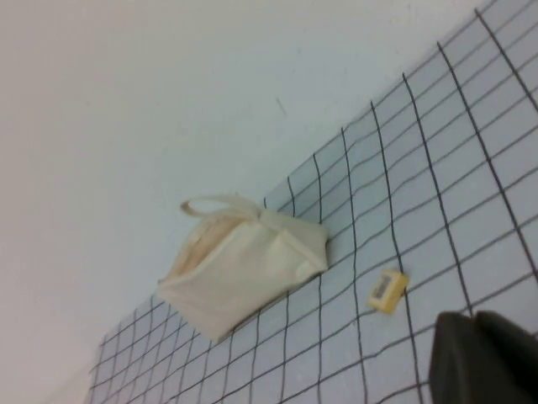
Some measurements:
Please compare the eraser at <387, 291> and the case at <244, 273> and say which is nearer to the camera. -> The eraser is nearer.
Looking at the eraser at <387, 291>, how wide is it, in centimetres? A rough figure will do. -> Close to 2 centimetres.
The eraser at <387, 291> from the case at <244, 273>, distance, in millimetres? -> That's roughly 157 millimetres.
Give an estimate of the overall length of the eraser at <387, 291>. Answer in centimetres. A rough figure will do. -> That's around 4 centimetres.
